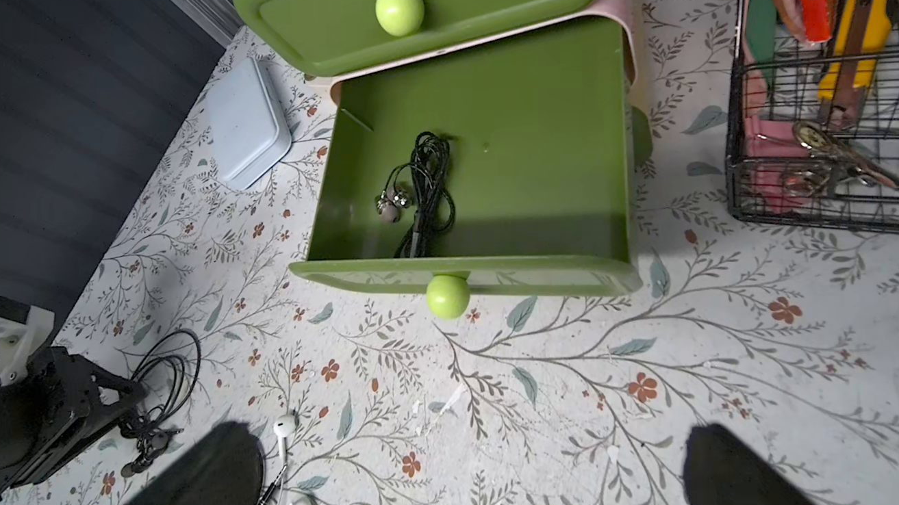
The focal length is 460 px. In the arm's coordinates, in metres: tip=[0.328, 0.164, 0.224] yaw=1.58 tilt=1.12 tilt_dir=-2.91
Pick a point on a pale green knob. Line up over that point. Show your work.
Pale green knob: at (400, 8)
Going straight down, the gripper lands at: (640, 499)
Gap right in the image ≈ -0.044 m
Gap up in the image ≈ 0.175 m
Image right, in the arm's axes = (cos(yaw), sin(yaw)) = (cos(1.58), sin(1.58)) = (-0.009, 1.000)
Image up, in the arm's axes = (-sin(yaw), cos(yaw)) = (-1.000, -0.009)
Move = gap right × image right + gap up × image up = -0.044 × (-0.009, 1.000) + 0.175 × (-1.000, -0.009) = (-0.175, -0.046) m
Target = tip + move = (0.328, 0.164) + (-0.175, -0.046) = (0.153, 0.118) m
Length of the move = √((-0.175)² + (-0.046)²) = 0.181 m
Lined up already (within 0.02 m)? 0.181 ≥ 0.02, so no
